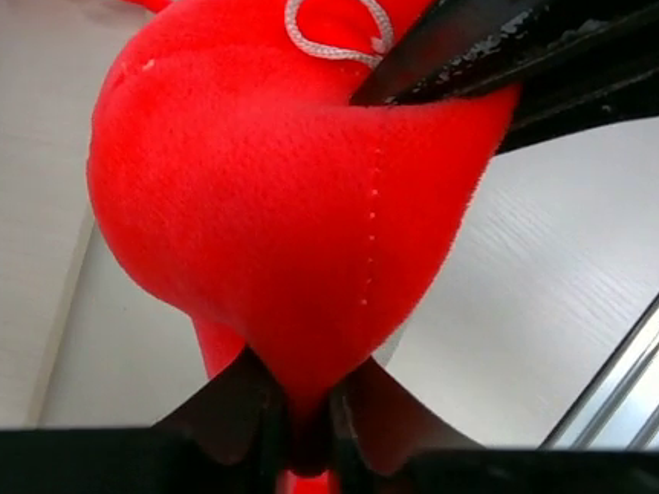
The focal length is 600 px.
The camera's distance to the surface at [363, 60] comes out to 109 millimetres.
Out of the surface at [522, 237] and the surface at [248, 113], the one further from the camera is the surface at [522, 237].
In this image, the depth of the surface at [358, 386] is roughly 96 millimetres.
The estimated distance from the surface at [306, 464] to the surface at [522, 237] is 396 millimetres.
